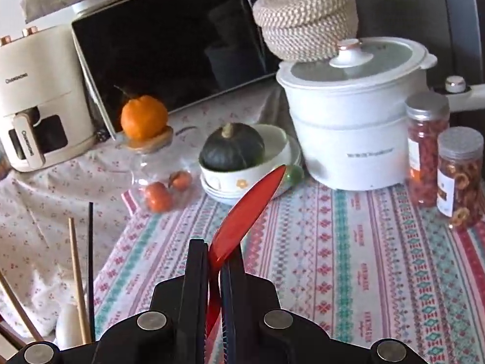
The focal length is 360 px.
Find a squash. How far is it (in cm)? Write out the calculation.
Pixel: (235, 146)
Edge pixels: (202, 148), (264, 145)
Size in pixels = sqrt((264 - 202)^2 + (148 - 145)^2) = 62 px
Physical size: about 10.2 cm
Distance from the camera = focal length * physical size / size in pixels = 360 * 10.2 / 62 = 59.2 cm
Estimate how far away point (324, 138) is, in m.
0.495
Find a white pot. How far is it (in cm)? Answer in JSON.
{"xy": [346, 102], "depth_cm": 44.0}
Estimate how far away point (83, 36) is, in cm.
63.1
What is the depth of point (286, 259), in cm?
45.1
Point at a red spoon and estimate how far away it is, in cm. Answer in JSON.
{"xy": [249, 208], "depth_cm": 12.4}
